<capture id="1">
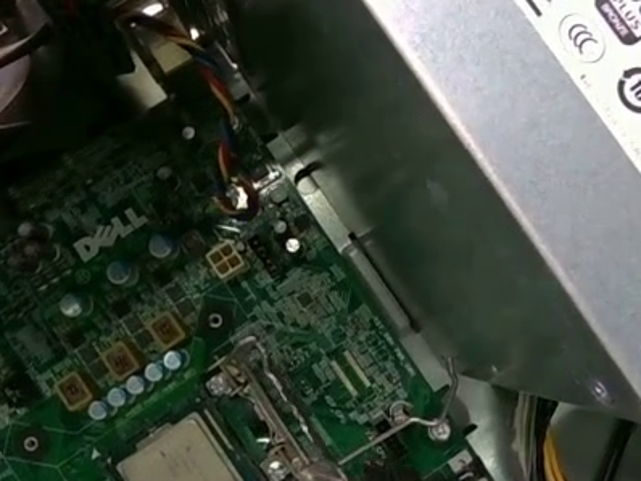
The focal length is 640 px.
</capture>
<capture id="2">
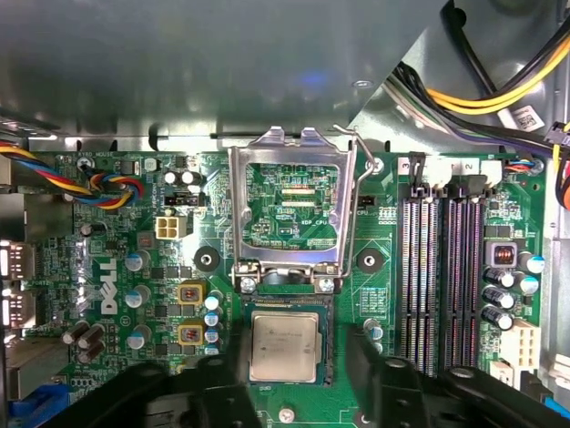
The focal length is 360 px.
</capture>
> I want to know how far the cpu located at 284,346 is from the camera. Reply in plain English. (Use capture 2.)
About 16.1 cm.
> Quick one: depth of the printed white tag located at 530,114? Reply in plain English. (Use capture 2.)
The printed white tag located at 530,114 sits about 17.3 cm away.
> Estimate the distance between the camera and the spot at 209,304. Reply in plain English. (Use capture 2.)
Depth: 16.0 cm.
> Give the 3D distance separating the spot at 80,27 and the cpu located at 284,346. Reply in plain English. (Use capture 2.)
My estimate is 13.9 cm.
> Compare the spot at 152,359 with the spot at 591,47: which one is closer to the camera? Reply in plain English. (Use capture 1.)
Looks like the spot at 591,47.
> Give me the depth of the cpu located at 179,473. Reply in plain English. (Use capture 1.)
Maybe 21.2 cm.
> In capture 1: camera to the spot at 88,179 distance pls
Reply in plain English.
23.5 cm.
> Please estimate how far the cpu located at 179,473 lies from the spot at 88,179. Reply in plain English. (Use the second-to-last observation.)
Around 10.9 cm, point to point.
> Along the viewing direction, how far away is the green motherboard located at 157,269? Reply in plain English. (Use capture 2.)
About 16.7 cm from the camera.
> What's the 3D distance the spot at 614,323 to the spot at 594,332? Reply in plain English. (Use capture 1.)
approx 0.3 cm
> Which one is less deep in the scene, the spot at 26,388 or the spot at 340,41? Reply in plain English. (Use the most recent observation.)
The spot at 340,41, I think.
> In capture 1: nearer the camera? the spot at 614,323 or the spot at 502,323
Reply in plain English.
the spot at 614,323
